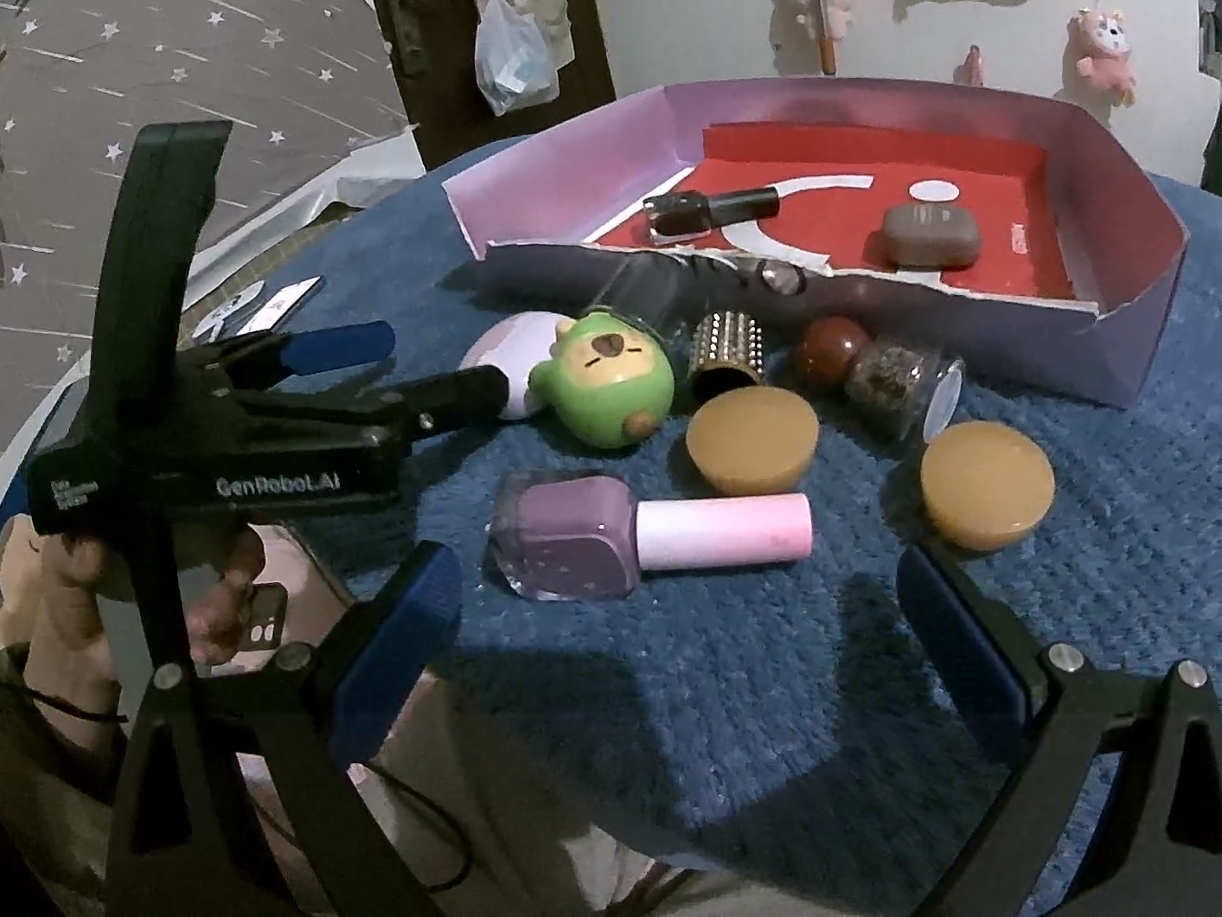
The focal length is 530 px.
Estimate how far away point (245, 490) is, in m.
0.095
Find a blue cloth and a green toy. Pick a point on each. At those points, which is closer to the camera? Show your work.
Blue cloth: pixel (769, 720), depth ≈ 10.0 cm
Green toy: pixel (605, 380), depth ≈ 15.6 cm
Compare the depths: 10.0 < 15.6
Answer: blue cloth
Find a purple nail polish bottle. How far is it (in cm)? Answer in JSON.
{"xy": [567, 535], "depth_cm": 11.4}
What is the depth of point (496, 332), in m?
0.200
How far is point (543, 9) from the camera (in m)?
1.047
